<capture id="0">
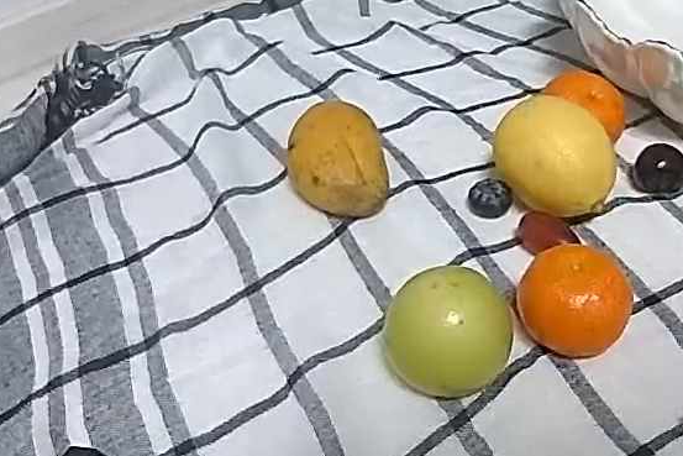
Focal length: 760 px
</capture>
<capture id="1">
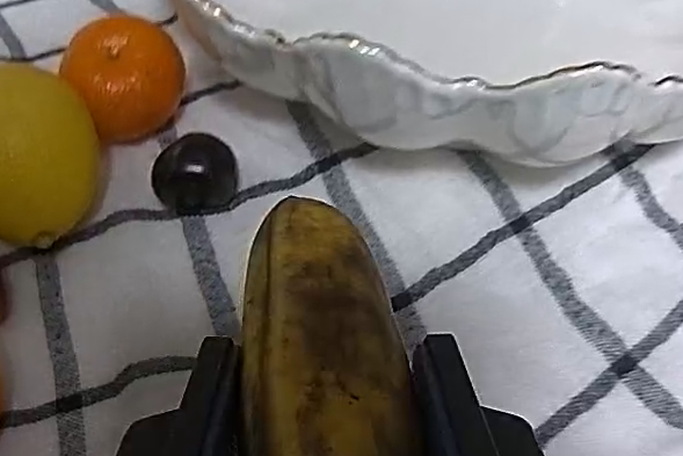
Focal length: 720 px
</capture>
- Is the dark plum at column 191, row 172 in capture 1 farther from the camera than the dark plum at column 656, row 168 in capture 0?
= No
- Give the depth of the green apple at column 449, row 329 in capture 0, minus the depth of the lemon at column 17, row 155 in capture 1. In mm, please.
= 68
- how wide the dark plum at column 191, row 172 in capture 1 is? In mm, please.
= 29
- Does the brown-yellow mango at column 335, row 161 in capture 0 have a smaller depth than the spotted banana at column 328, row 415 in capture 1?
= No
